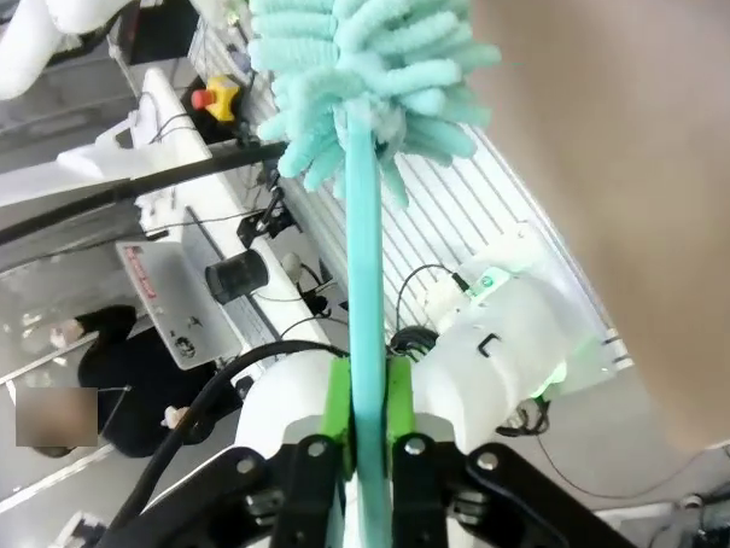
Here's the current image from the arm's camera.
1. Roughly how far is the spot at 185,353 from the spot at 205,25 in the actual scene? (Unit: centimeters) No need to be exact.
Roughly 75 cm in a straight line.
2. Give me the range from the camera to the spot at 74,123. (Unit: centimeters) No need to be exact.
Somewhere near 275 cm.
3. Work out how far the spot at 334,447 is from the spot at 611,1. (Unit: centimeters) No need to be exact.
Around 35 cm.
4. 40 cm: is the spot at 694,46 farther than that from the camera? Reply YES or NO.
NO
5. What's the camera depth reading for the spot at 611,1? (Unit: centimeters) No need to be exact.
The spot at 611,1 sits about 25 cm away.
6. What distance is the spot at 334,447 from the camera at? (Unit: centimeters) No need to be exact.
It's about 10 cm away.
7. Tell me the distance from the viewpoint to the spot at 185,353. (Unit: centimeters) No need to be exact.
Its depth is about 89 cm.
